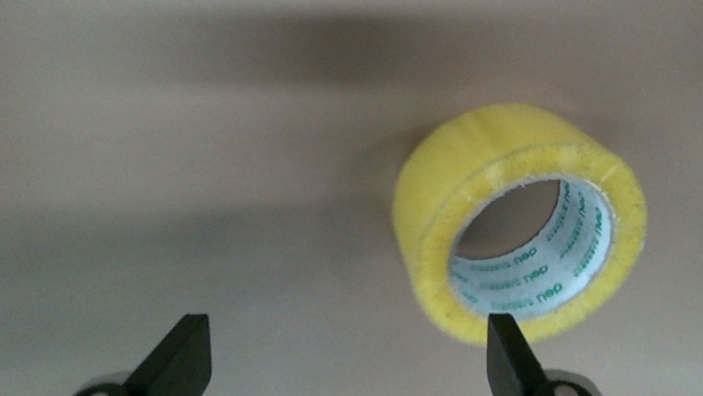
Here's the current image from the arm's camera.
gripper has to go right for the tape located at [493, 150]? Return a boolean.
True
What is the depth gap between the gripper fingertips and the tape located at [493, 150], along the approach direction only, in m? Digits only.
0.028
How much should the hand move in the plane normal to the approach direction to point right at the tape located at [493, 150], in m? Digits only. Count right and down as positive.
(0.054, -0.057)
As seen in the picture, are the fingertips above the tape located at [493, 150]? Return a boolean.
False
